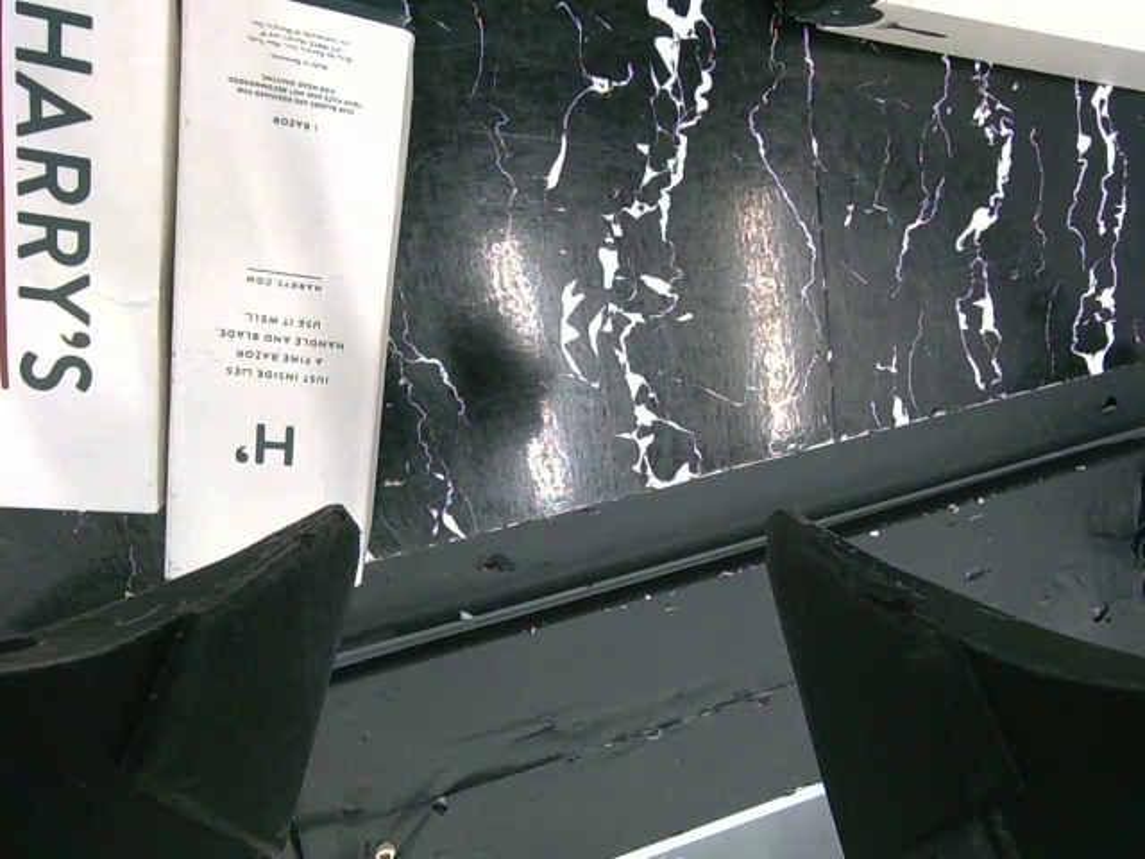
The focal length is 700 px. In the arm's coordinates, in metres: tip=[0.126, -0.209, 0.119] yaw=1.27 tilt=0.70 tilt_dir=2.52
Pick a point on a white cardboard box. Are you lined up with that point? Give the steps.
White cardboard box: at (296, 88)
Where the gripper would land if it went straight down: (491, 426)
Error right in the image ≈ -0.056 m
Error up in the image ≈ 0.101 m
Image right, in the arm's axes = (cos(yaw), sin(yaw)) = (cos(1.27), sin(1.27)) = (0.296, 0.955)
Image up, in the arm's axes = (-sin(yaw), cos(yaw)) = (-0.955, 0.296)
Move = error right × image right + error up × image up = -0.056 × (0.296, 0.955) + 0.101 × (-0.955, 0.296) = (-0.113, -0.024) m
Goal = tip + move = (0.126, -0.209) + (-0.113, -0.024) = (0.013, -0.233) m
Length of the move = √((-0.113)² + (-0.024)²) = 0.116 m
Lined up (within 0.02 m)? 0.116 ≥ 0.02, so no
